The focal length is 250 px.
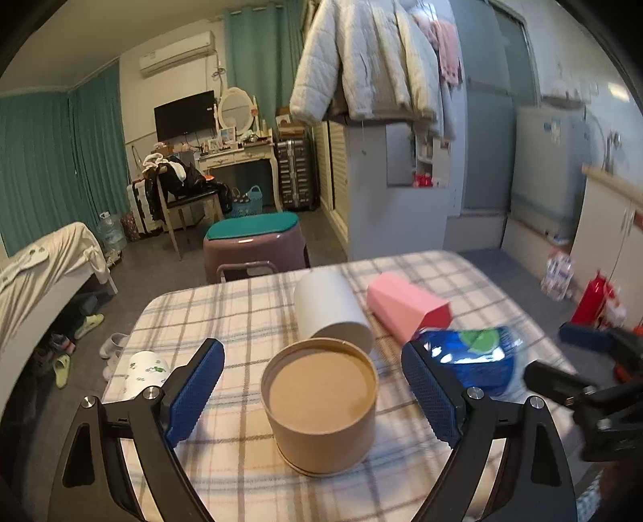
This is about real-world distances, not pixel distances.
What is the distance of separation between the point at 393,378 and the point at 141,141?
325.0cm

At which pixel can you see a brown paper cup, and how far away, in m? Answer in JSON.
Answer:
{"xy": [320, 406], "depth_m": 0.129}

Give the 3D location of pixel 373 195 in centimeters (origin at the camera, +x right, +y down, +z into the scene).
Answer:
(30.8, -39.9, 117.8)

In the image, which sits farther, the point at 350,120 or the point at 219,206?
the point at 219,206

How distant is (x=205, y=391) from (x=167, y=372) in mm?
163

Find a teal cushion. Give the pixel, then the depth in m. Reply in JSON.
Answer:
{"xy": [254, 226], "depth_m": 0.774}

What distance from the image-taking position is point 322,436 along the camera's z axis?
0.11m

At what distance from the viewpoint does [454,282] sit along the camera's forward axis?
0.35 metres

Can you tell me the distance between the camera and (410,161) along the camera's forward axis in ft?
4.48

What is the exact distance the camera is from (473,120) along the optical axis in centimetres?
101.0

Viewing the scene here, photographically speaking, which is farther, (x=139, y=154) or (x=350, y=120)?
(x=139, y=154)

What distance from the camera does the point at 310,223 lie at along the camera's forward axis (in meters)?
2.12

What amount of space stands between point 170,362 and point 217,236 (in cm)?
54.1

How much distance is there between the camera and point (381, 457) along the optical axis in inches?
6.19

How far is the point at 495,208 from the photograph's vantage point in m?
1.32

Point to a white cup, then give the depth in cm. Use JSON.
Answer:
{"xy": [331, 307], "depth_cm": 22.8}

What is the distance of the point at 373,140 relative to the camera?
102.4 cm

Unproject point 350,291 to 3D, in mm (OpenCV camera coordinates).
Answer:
(41, 18, 265)

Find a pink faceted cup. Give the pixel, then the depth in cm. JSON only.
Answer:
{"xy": [406, 307], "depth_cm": 23.7}

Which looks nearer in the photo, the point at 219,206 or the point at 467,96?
the point at 467,96

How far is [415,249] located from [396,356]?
1.27 m
